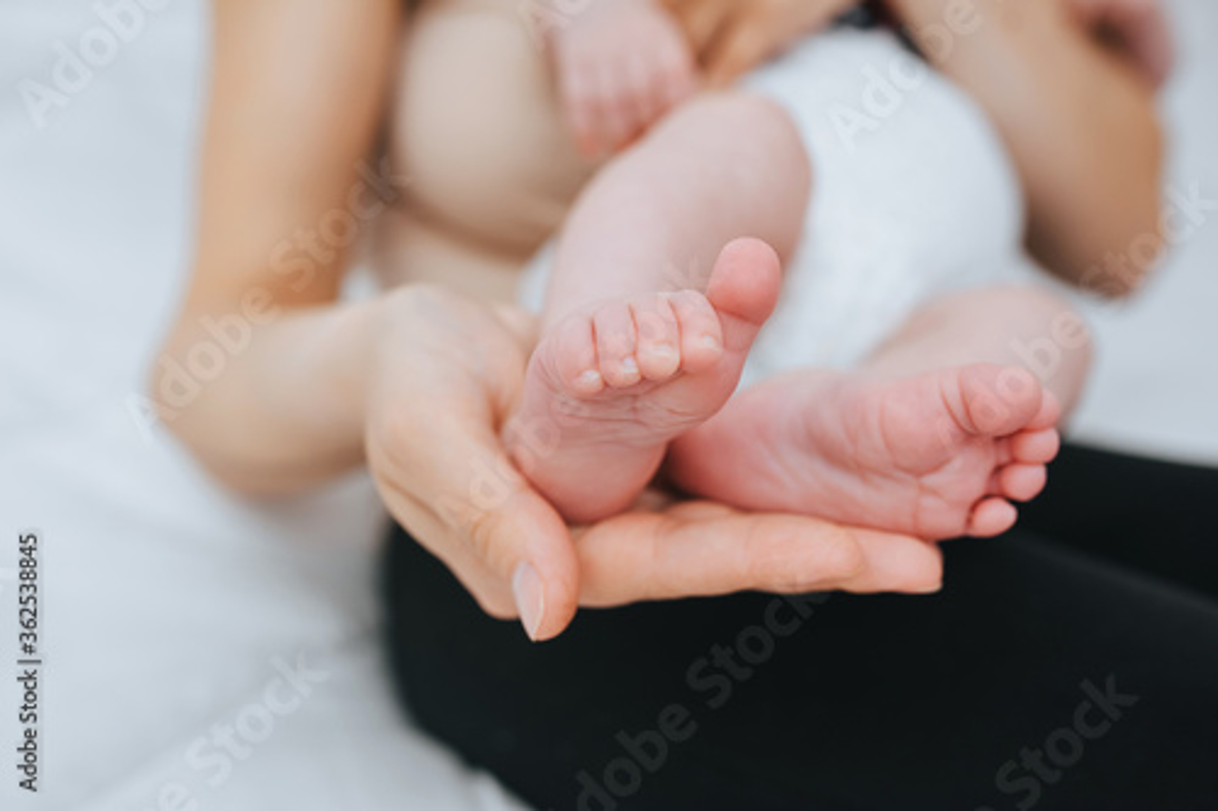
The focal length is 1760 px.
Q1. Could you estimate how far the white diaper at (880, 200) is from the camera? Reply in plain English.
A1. The depth of the white diaper at (880, 200) is 412mm.

